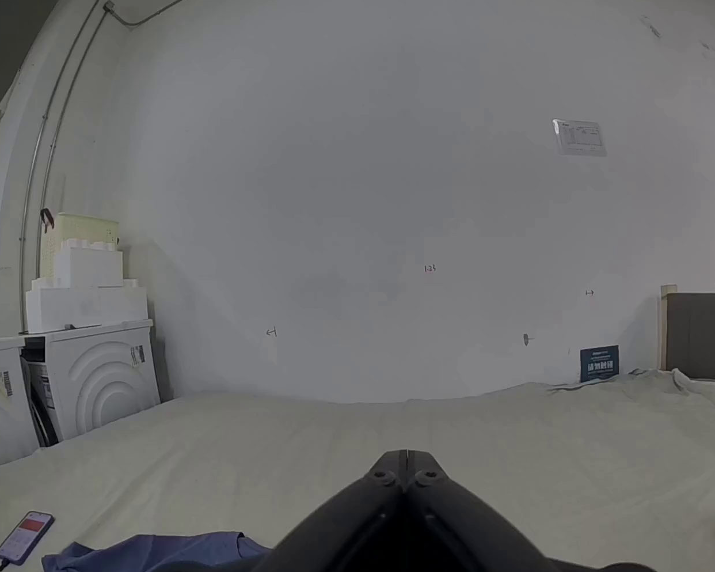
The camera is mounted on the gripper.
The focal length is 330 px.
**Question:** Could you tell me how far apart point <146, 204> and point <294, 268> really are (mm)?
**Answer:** about 984 mm

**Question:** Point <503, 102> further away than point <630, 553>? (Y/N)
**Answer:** Y

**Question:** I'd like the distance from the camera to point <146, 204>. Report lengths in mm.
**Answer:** about 1503 mm

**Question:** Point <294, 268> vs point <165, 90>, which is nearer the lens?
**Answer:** point <294, 268>

